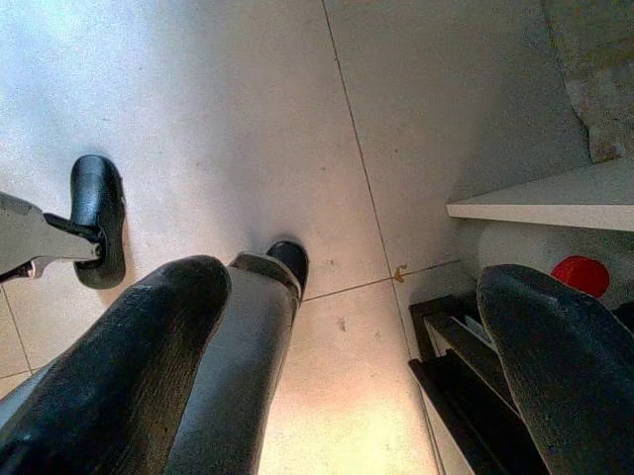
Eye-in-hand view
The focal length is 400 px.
When you look at this picture and think about how far things are from the camera, which would you say is nearer, the point at column 368, row 55 or the red cap at column 581, row 275?
Answer:
The red cap at column 581, row 275.
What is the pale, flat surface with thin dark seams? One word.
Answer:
Floor
distance from camera to the point at column 628, row 73 in cm?
Answer:
Approx. 55.9 cm.
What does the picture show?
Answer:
Two dark gripper fingers hang over a pale tiled floor, with a black and grey object on the left and a white panel, a red round item and a dark frame on the right.
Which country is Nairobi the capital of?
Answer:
Kenya
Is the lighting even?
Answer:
No, brighter in places
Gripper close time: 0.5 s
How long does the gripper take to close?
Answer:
0.5 s
